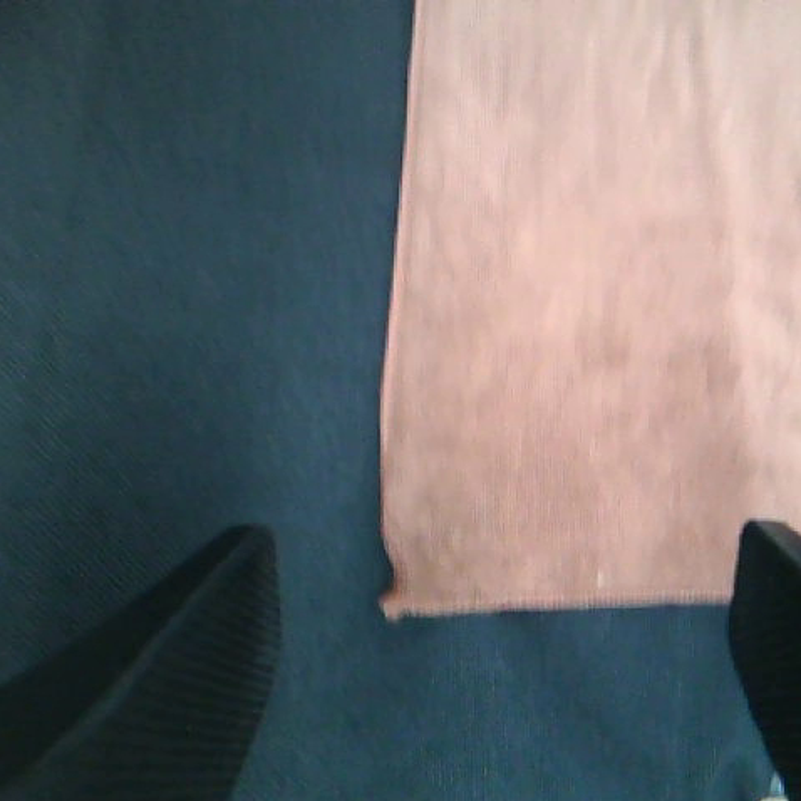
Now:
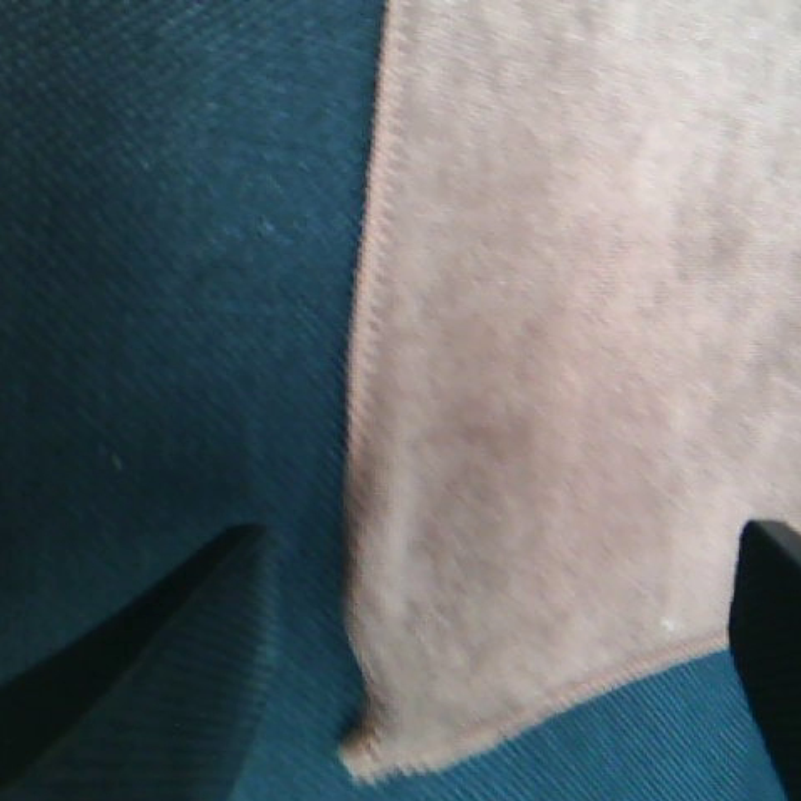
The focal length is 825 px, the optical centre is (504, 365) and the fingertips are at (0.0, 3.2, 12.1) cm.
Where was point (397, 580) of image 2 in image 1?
[409, 516]
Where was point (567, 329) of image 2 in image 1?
[507, 397]
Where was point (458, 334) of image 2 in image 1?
[439, 393]
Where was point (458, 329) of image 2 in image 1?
[439, 391]
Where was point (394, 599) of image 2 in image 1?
[408, 525]
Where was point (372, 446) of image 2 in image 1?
[394, 445]
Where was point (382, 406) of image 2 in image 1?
[398, 425]
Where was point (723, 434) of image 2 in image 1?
[629, 464]
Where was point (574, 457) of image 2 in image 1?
[519, 468]
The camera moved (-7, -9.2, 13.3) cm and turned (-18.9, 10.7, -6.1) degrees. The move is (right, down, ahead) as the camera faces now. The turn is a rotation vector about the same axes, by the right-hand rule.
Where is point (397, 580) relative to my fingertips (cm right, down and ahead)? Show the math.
Match in image 1: (409, 516)
Lens distortion: small
Corrected for the turn = (409, 516) rotated by (18.9, -10.7, 6.1) degrees = (246, 222)
Disparity in y = 222 − 580 = -358 px
Pixels from centre = 222 − 365 = -143 px
Depth = (focal length × move down − pixels from centre × move ahead) ÷ disparity = (825 × (-9.2) − (-143) × 13.3) ÷ (-358) = (-7590 − (-1901.9)) ÷ (-358) = -5688.1 ÷ (-358) = 15.9 cm
Right of the camera = (x − centre x) × depth ÷ focal length = (397 − 504) × 15.9 ÷ 825 = -2.1 cm
Down from the camera = (y − centre y) × depth ÷ focal length = (580 − 365) × 15.9 ÷ 825 = 4.1 cm
From the fingertips = (right, down, depth) − fingertips = (-2.1, 4.1, 15.9) − (0.0, 3.2, 12.1) = (-2.1, 0.9, 3.8) cm
Between the fingers? no
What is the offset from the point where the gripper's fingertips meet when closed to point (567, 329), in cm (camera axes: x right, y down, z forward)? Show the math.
Match in image 1: (507, 397)
Lens distortion: small
Corrected for the turn = (507, 397) rotated by (18.9, -10.7, 6.1) degrees = (358, 107)
Disparity in y = 107 − 329 = -222 px
Pixels from centre = 107 − 365 = -258 px
Depth = (focal length × move down − pixels from centre × move ahead) ÷ disparity = (825 × (-9.2) − (-258) × 13.3) ÷ (-222) = (-7590 − (-3431.4)) ÷ (-222) = -4158.6 ÷ (-222) = 18.7 cm
Right of the camera = (x − centre x) × depth ÷ focal length = (567 − 504) × 18.7 ÷ 825 = 1.4 cm
Down from the camera = (y − centre y) × depth ÷ focal length = (329 − 365) × 18.7 ÷ 825 = -0.8 cm
From the fingertips = (right, down, depth) − fingertips = (1.4, -0.8, 18.7) − (0.0, 3.2, 12.1) = (1.4, -4.0, 6.6) cm
Between the fingers? no
